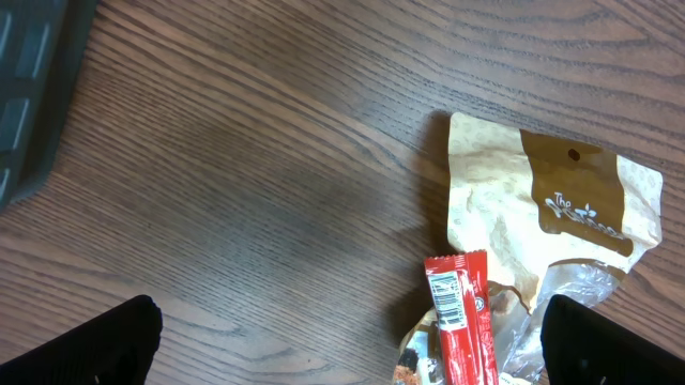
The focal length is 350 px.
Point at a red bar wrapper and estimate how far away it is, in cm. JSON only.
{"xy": [455, 272], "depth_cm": 18.8}
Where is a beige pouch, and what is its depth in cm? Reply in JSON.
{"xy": [554, 202], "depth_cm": 18.7}
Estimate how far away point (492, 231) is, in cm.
18.8
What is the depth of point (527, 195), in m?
0.18
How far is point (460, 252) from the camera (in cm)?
19.4
